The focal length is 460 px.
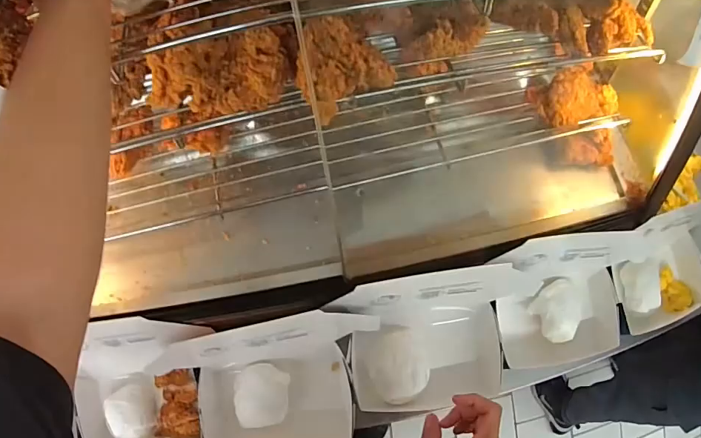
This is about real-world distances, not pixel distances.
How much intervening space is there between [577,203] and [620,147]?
0.126m

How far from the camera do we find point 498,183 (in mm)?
540

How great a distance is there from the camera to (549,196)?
545 millimetres

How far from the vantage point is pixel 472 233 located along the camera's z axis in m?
0.523

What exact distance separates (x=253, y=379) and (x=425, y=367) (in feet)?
0.735

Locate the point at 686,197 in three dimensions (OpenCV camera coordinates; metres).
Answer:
(0.591, -0.031, 0.637)

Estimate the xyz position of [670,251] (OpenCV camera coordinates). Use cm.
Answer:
(53.5, 5.7, 61.9)

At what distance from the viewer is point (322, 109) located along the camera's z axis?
1.191 ft

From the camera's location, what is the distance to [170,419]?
546 mm

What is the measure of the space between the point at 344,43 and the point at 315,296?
266mm

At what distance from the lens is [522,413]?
124.6 cm

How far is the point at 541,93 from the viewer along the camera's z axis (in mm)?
525

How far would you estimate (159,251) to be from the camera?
1.744 ft

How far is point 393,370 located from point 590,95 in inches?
16.77

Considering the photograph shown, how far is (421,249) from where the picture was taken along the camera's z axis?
1.695 feet

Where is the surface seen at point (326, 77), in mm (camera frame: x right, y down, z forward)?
(-18, -114, 357)
